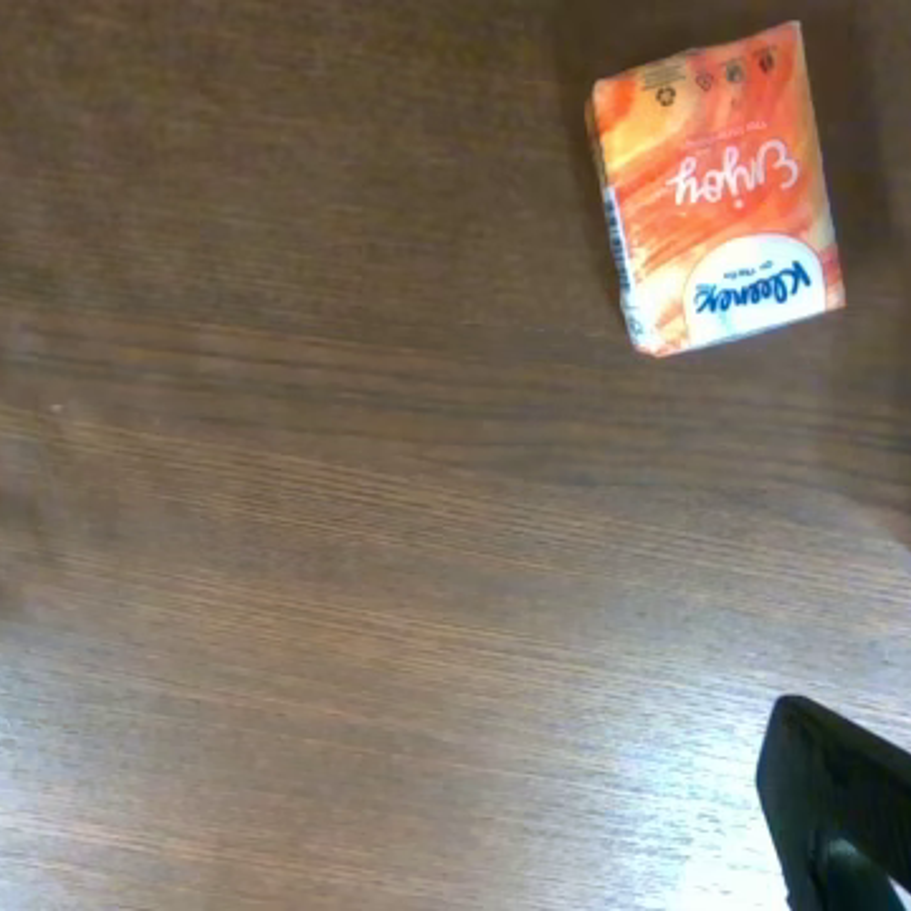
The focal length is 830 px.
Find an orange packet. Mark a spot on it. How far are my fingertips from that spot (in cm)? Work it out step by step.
Where the fingertips would meet: at (357, 749), depth ~ 9.5 cm
Orange packet: at (702, 125), depth ~ 21.1 cm
Forward = object depth - fingertip depth = 21.1 - 9.5 = 11.6 cm
Right of the fingertips ~ 8.8 cm
Down from the fingertips ~ -12.0 cm
Straight-line distance = sqrt(forward**2 + right**2 + down**2) = sqrt(11.6**2 + 8.8**2 + (-12.0)**2) = 18.9 cm
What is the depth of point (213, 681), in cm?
29.3
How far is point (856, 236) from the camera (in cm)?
24.2
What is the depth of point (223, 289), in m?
0.26
